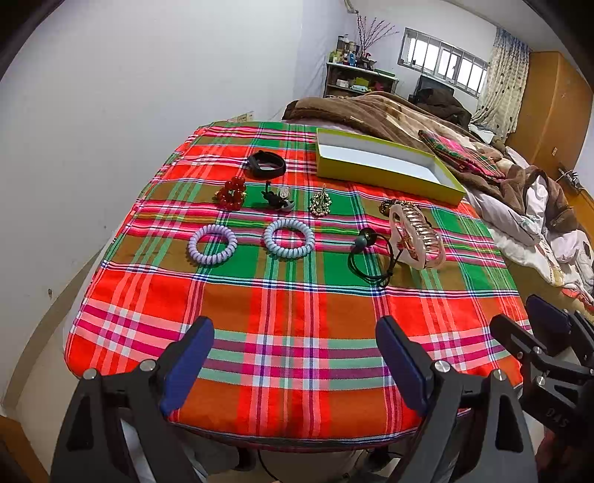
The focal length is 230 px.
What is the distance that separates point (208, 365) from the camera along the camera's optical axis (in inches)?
5.90

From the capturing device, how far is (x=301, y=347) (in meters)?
0.168

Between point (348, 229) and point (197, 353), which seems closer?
point (197, 353)

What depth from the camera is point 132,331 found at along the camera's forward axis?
155mm

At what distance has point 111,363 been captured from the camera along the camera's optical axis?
130mm

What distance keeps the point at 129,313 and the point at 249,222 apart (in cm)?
16.3

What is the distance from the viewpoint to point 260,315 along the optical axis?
0.182m

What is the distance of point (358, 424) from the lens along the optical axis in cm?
12.8

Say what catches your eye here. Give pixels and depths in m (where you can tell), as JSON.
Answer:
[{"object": "small gold ornament", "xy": [320, 203], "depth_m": 0.289}, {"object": "black band", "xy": [266, 164]}, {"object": "dark clip", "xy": [277, 199], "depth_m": 0.266}, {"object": "black hair tie", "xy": [368, 256]}, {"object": "plaid tablecloth", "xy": [290, 305], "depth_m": 0.191}, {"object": "empty yellow-green tray", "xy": [386, 164], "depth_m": 0.399}]

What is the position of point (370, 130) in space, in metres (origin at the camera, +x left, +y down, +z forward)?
(-0.219, -0.355, 0.551)

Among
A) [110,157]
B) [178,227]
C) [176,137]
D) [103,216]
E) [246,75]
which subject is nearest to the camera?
[178,227]

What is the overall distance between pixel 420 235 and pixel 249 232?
180mm

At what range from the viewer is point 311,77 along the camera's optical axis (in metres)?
1.634

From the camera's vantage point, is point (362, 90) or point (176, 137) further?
point (362, 90)

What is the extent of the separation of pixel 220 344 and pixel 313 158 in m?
0.334

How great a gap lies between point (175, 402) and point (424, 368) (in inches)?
3.60

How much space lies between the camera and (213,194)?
285mm

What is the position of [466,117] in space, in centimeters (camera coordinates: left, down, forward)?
(-185.4, -147.2, 156.4)
